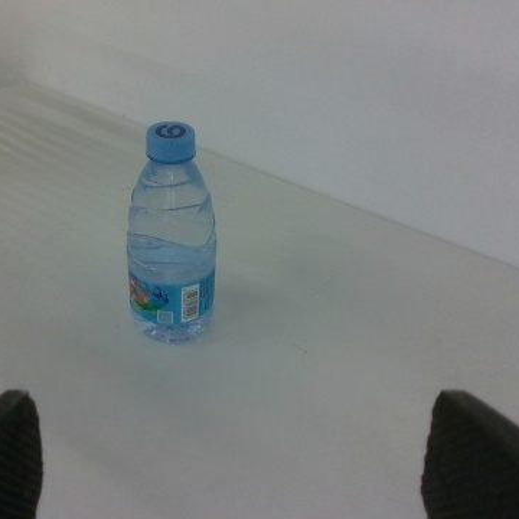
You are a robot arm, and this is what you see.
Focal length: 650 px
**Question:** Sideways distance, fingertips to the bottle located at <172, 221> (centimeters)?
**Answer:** Just about 3cm left.

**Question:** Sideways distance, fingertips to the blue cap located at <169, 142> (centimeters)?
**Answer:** Just about 3cm left.

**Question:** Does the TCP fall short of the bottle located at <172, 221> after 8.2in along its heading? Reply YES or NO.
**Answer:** YES

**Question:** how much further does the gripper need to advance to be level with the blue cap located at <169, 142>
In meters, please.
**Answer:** Estimated 0.30m.

